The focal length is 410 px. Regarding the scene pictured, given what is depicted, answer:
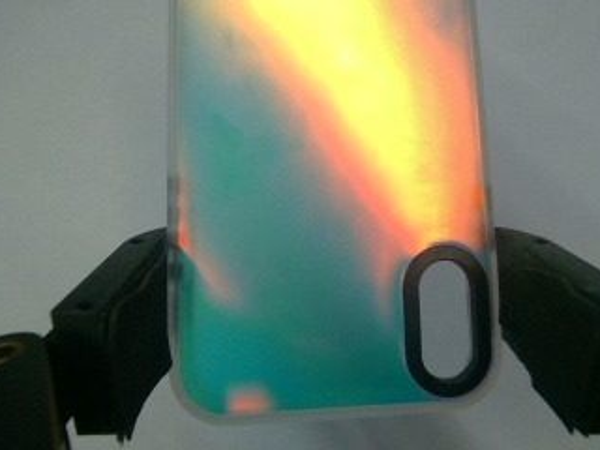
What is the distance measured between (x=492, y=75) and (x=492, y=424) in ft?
0.485

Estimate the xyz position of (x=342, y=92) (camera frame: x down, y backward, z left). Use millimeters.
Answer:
(-27, -82, -8)

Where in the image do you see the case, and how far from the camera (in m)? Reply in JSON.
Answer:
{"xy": [321, 188], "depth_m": 0.080}

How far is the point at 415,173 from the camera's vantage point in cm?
8.0

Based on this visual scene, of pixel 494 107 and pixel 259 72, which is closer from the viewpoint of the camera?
pixel 259 72

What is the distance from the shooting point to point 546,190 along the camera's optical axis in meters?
0.167

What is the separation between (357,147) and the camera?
8.1 cm

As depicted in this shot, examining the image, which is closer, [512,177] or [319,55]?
[319,55]

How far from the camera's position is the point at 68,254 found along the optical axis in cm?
17.9

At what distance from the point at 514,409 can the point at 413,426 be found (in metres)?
0.035

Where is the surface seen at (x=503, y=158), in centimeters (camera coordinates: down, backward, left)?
(-2.8, -17.3, -8.6)

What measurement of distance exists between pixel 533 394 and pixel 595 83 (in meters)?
0.138

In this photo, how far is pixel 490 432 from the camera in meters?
0.139

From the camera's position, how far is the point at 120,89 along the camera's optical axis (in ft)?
0.682

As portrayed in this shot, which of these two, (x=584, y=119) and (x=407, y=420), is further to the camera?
(x=584, y=119)

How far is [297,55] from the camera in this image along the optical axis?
3.26 inches

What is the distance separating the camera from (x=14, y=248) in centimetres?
18.2

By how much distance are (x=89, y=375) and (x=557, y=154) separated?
0.186m
